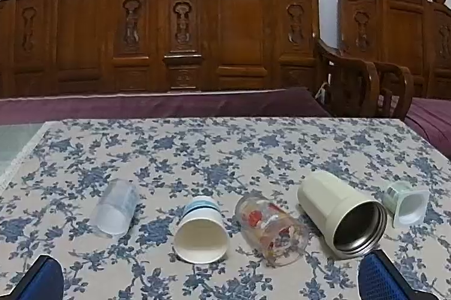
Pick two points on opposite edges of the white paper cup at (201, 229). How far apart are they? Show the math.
Actual span ≈ 6.7 cm
Endpoints: (179, 221), (228, 240)
Span in pixels = √((228 − 179)² + (240 − 221)²) = 53 px
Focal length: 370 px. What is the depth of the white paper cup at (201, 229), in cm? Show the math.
Depth = focal length × actual span ÷ span in pixels = 370 × 6.7 ÷ 53 = 46.8 cm
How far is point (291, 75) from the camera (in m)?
1.564
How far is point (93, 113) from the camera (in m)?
1.298
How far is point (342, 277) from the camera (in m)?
0.444
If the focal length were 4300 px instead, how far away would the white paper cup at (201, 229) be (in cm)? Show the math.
Depth = focal length × actual span ÷ span in pixels = 4300 × 6.7 ÷ 53 = 543.6 cm
